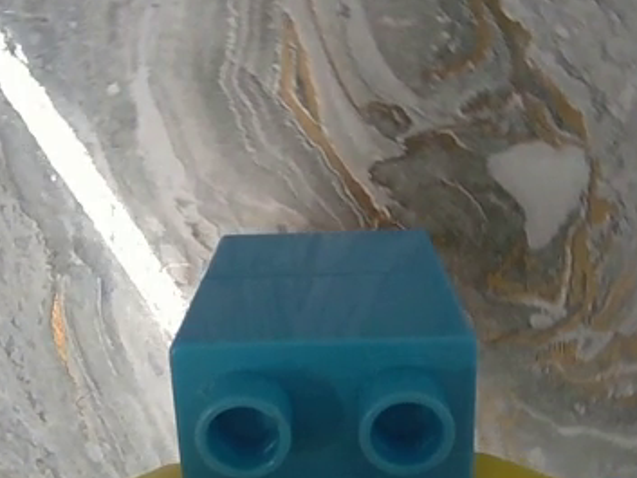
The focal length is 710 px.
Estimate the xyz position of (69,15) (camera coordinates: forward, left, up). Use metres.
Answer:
(0.142, 0.050, 0.045)

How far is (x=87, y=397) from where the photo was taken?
0.17 m

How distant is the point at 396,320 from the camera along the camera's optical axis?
0.08 meters

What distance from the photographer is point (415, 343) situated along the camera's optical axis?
72mm

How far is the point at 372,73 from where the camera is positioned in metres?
0.14

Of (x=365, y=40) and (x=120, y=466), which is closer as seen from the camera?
(x=365, y=40)

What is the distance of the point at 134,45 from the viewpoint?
14.2 centimetres

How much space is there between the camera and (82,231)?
15.6 cm

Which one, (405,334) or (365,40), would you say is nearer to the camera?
(405,334)

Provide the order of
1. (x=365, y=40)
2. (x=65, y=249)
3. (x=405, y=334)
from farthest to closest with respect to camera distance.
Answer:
(x=65, y=249), (x=365, y=40), (x=405, y=334)

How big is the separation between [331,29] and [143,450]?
109mm

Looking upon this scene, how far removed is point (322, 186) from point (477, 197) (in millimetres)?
32

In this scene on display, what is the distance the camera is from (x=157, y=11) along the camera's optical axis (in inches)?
5.49

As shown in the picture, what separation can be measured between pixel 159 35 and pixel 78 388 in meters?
0.09

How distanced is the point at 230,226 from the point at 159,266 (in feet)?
0.06

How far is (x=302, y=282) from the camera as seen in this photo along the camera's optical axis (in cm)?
8.8

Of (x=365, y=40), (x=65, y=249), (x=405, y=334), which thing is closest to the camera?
(x=405, y=334)

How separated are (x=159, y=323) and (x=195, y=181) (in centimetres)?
3.5

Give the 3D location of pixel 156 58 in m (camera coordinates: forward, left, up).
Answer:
(0.142, 0.033, 0.037)

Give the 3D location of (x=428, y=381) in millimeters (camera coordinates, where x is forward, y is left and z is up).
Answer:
(72, -11, -14)

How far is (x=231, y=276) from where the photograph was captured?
9.1cm

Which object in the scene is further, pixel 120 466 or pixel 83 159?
pixel 120 466

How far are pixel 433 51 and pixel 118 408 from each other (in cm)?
11.0
